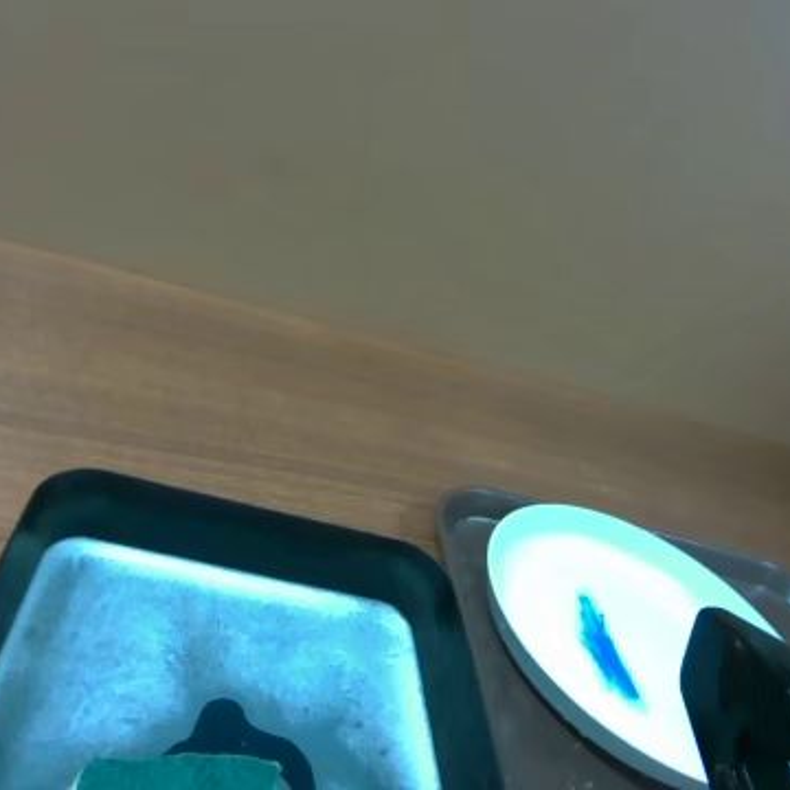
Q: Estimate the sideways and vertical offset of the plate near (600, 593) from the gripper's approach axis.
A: right: 157 mm, down: 212 mm
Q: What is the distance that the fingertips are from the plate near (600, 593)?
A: 364 mm
